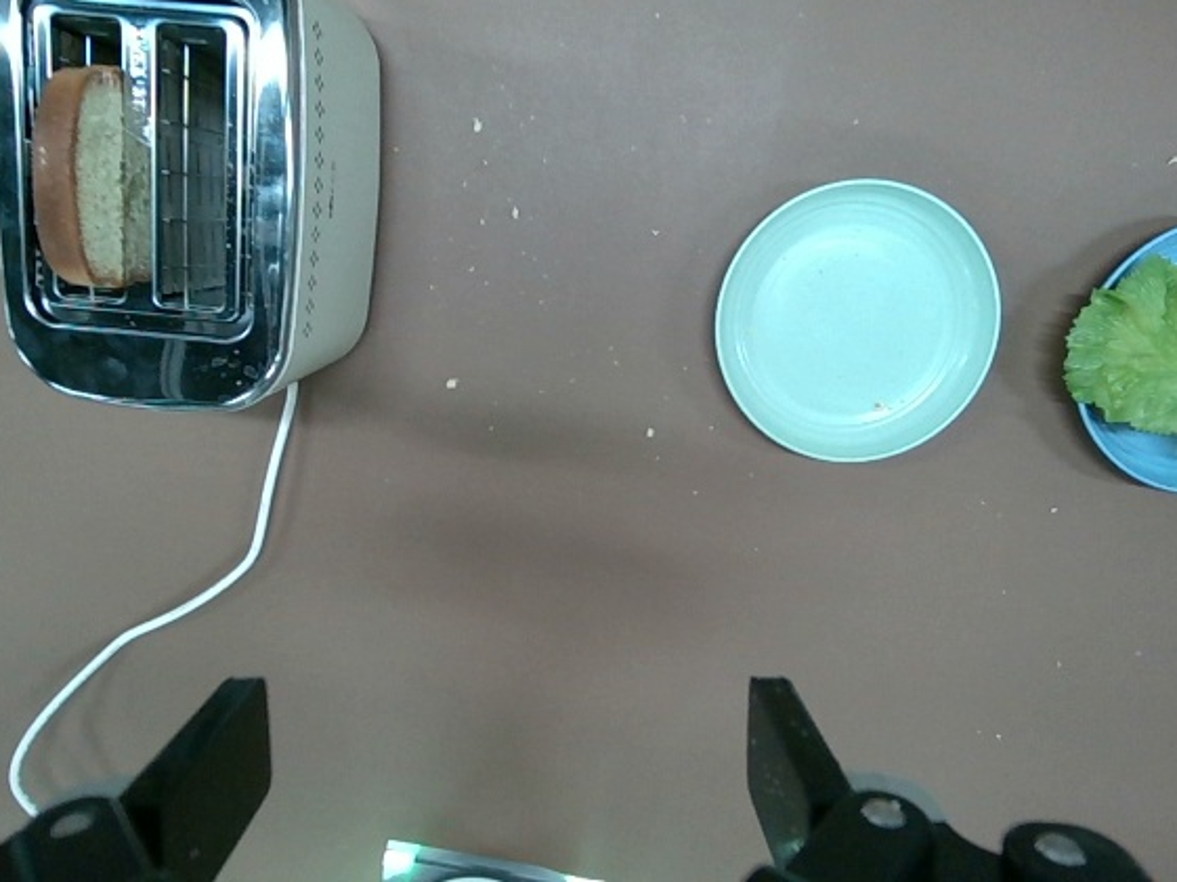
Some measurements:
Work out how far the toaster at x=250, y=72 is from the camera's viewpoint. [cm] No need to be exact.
Estimated at 39 cm.
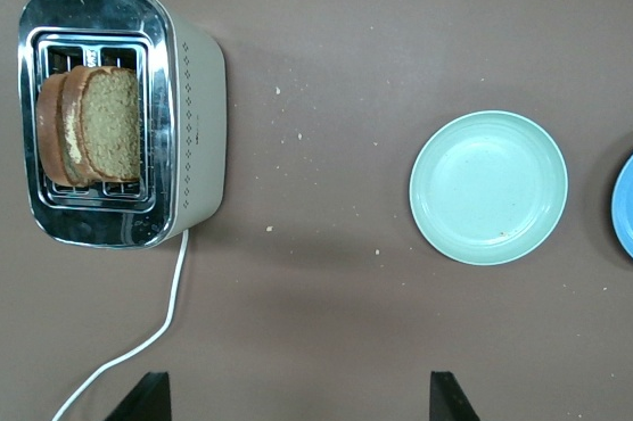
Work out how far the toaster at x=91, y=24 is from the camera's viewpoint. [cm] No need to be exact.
Estimated at 40 cm.
